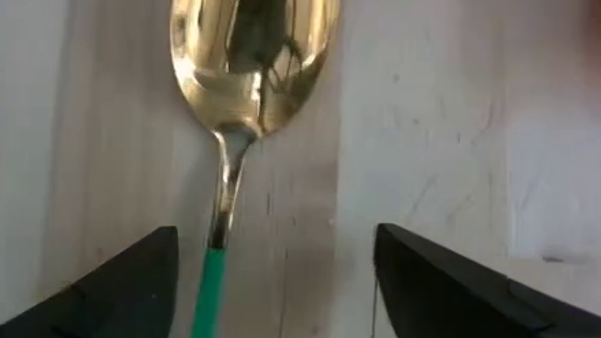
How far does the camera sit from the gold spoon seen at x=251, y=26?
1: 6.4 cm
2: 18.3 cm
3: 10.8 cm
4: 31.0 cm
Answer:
3
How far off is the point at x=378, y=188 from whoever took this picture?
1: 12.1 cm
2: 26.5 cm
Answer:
1
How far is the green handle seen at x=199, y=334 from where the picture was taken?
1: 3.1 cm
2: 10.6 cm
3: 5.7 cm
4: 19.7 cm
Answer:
2
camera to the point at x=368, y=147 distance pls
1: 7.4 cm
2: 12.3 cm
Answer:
2
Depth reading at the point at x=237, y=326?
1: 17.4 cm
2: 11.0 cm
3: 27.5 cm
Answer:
2
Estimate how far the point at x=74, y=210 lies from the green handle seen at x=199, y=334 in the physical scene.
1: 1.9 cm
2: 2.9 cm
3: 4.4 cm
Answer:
3
